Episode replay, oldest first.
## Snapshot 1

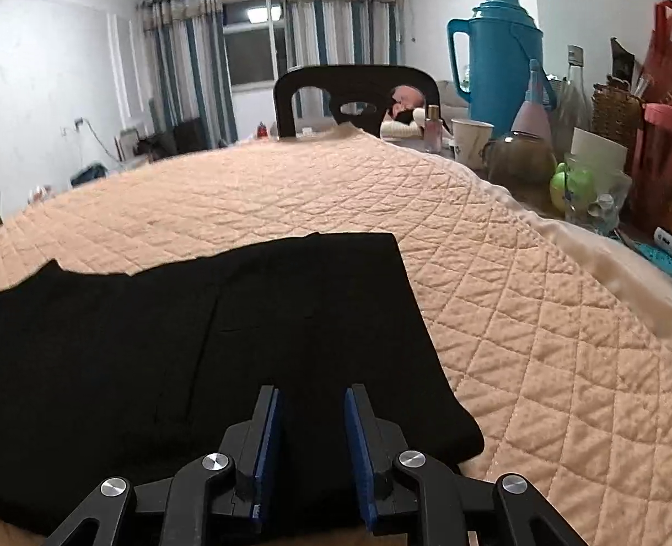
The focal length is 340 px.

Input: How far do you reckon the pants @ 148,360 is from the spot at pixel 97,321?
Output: Roughly 72 mm.
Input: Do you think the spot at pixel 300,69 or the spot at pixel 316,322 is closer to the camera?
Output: The spot at pixel 316,322 is nearer.
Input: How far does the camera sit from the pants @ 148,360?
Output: About 147 mm.
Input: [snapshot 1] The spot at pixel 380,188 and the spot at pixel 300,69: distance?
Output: It's about 506 mm.
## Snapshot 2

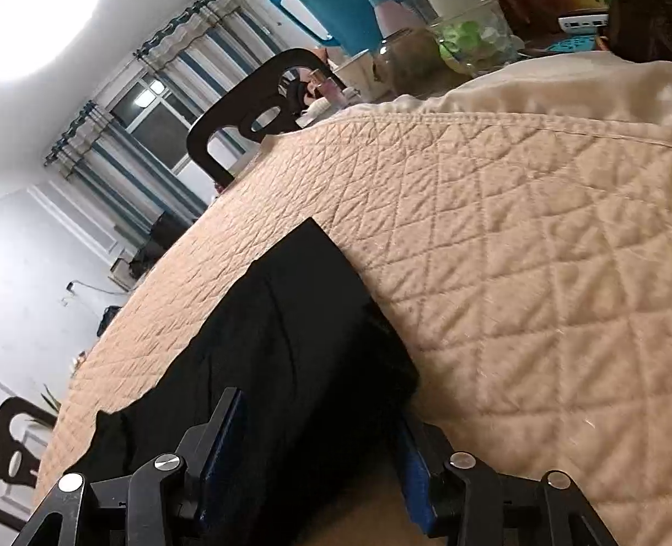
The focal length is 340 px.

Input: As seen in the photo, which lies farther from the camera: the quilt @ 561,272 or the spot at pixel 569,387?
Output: It's the quilt @ 561,272.
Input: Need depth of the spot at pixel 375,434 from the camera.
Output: Depth: 108 mm.
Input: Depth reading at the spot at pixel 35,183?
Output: About 2730 mm.
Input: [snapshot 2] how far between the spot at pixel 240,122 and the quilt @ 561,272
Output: Roughly 809 mm.
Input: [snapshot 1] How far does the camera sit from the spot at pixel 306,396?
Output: The depth is 129 mm.
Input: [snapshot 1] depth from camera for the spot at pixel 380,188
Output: Depth: 398 mm.
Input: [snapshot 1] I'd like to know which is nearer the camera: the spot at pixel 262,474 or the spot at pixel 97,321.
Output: Should be the spot at pixel 262,474.
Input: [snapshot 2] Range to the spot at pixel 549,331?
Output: Estimated at 102 mm.
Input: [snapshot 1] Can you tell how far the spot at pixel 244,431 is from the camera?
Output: 87 mm, roughly.
